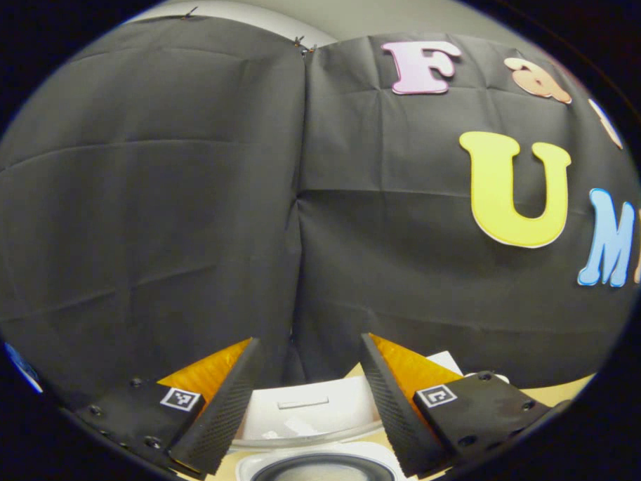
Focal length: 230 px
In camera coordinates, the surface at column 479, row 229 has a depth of 46.4 cm.
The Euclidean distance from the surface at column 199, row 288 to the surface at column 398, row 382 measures 58.3 cm.
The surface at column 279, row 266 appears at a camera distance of 70.7 cm.
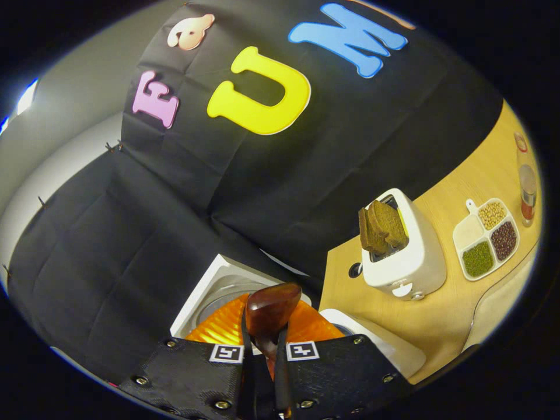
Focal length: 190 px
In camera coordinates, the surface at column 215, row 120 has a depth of 59.1 cm.
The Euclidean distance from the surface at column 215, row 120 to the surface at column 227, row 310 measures 69.0 cm.
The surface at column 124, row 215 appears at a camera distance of 69.8 cm.
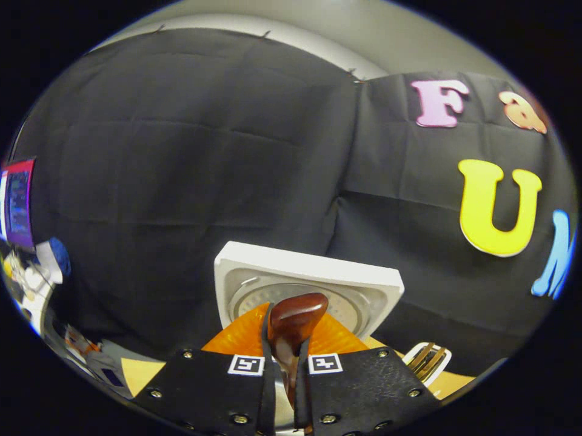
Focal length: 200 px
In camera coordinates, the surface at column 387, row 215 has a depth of 62.7 cm.
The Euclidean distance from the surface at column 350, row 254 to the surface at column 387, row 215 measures 20.8 cm.
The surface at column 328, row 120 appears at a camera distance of 73.9 cm.
